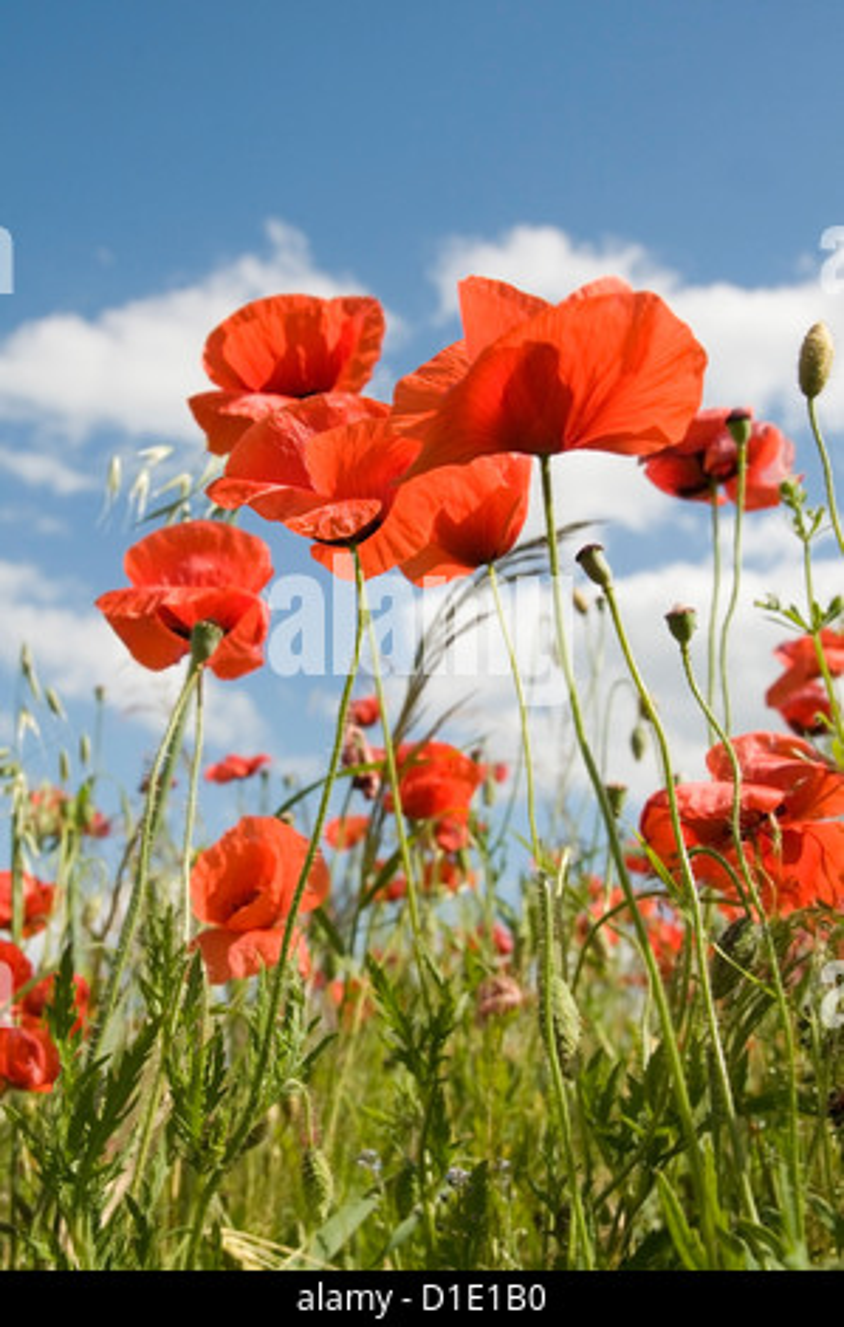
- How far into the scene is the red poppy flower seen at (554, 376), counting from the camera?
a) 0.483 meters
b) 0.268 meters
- a
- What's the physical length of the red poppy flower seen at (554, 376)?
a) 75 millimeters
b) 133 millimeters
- a
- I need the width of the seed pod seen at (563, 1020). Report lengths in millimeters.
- 9 millimeters
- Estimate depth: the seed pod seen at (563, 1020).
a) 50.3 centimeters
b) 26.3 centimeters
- a
